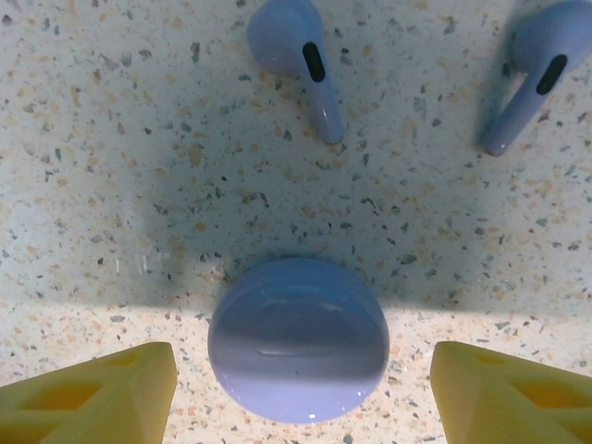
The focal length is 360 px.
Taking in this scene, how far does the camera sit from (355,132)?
3.56 inches

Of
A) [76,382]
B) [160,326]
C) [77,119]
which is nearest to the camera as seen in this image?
[76,382]

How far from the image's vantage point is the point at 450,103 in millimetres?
87

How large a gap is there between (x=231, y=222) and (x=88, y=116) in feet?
0.148

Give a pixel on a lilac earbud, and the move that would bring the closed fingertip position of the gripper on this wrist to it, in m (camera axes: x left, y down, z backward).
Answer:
(301, 56), offset (0.001, -0.069, 0.019)

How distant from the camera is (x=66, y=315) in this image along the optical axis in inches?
4.44

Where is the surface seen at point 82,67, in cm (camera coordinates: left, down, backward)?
(5.2, -3.8, -8.7)

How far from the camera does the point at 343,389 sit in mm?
97

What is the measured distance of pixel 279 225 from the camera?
100 millimetres

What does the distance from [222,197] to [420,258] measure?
57 mm

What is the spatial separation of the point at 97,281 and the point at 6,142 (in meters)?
0.044

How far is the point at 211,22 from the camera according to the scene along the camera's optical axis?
83 millimetres

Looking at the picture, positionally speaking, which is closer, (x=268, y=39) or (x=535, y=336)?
(x=268, y=39)

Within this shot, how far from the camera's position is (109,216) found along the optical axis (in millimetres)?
101

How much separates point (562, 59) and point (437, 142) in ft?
0.095

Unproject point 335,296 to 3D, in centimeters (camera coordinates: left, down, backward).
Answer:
(-0.9, 1.8, -9.0)

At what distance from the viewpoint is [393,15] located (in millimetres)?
81

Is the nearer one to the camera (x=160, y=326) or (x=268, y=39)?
(x=268, y=39)
